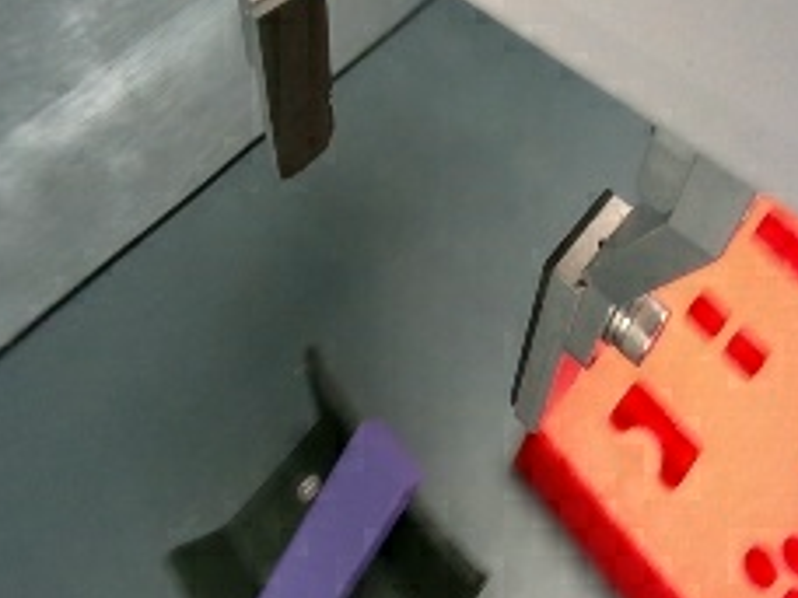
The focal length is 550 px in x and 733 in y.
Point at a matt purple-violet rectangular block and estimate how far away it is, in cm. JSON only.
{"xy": [376, 480], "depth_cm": 24.9}
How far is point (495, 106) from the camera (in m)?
0.434
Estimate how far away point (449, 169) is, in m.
0.412
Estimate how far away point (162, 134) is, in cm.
38.3
